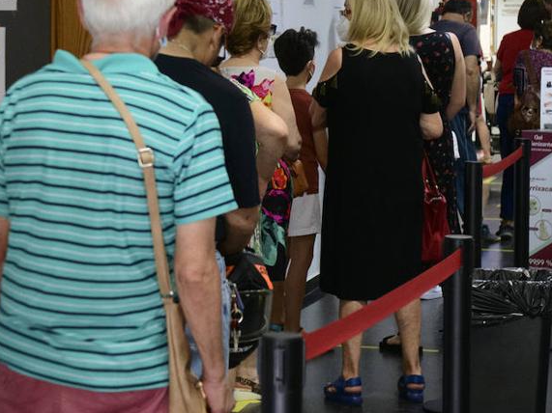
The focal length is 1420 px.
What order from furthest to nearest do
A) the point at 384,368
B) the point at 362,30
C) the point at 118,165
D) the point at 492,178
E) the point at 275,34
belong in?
the point at 492,178, the point at 275,34, the point at 384,368, the point at 362,30, the point at 118,165

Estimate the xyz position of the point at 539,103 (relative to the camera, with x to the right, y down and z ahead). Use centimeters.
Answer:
(147, -58, 807)

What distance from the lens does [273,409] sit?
2.49 m

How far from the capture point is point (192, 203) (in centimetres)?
251

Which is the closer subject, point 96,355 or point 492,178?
point 96,355

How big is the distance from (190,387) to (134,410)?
12 centimetres

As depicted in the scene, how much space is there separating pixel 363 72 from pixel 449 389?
1.70m

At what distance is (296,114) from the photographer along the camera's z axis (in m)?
6.04

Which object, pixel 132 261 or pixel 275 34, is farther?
pixel 275 34

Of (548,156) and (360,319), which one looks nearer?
(360,319)

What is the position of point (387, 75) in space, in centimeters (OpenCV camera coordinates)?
(41, -48, 522)

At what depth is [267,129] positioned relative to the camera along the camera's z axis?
4.31 metres

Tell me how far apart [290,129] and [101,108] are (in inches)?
95.0

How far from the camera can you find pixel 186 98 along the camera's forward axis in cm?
253

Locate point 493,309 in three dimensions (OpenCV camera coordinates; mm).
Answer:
(780, 369, 5212)

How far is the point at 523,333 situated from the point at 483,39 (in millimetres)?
13102

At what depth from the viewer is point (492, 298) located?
5.21 m

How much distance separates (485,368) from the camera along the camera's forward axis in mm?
5246

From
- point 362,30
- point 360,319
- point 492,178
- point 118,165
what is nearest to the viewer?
point 118,165

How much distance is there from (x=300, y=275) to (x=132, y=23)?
145 inches

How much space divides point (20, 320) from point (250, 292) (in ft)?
4.13

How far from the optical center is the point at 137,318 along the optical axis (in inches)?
99.6

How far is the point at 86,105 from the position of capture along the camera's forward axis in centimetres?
249
